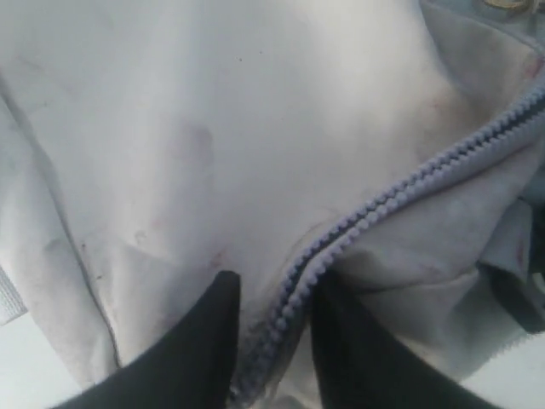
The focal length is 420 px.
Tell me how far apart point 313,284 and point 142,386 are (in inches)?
1.89

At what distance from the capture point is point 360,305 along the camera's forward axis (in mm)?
95

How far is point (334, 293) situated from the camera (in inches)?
3.93

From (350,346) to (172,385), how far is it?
0.110 feet

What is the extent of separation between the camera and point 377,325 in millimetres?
87

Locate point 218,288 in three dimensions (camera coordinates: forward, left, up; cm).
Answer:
(10.1, 1.3, -2.5)

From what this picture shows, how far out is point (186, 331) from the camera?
0.082 metres

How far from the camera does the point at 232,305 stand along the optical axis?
0.321 ft

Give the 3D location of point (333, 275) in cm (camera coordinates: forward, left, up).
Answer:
(10.8, -1.6, -2.3)

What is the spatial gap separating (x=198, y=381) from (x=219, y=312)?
0.94 inches

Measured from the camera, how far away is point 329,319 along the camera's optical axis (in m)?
0.095

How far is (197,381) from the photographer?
0.218 feet

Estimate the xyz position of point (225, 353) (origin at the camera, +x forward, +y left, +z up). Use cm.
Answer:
(9.1, 1.0, -3.6)

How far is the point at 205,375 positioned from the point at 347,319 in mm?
33

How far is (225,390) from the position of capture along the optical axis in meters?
0.096

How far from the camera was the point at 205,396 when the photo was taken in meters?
0.067
